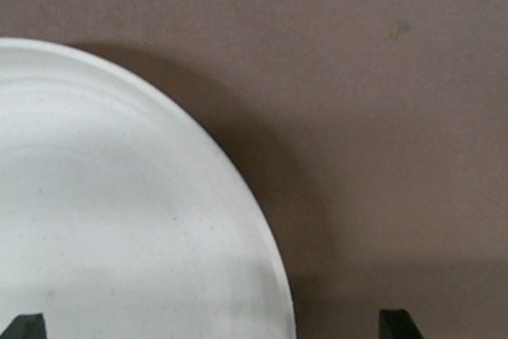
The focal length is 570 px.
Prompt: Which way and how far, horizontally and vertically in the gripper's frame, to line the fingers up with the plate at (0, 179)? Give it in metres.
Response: Left by 0.085 metres, up by 0.029 metres.

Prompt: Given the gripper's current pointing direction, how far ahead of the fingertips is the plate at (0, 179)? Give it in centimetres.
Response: Roughly 5.7 centimetres.

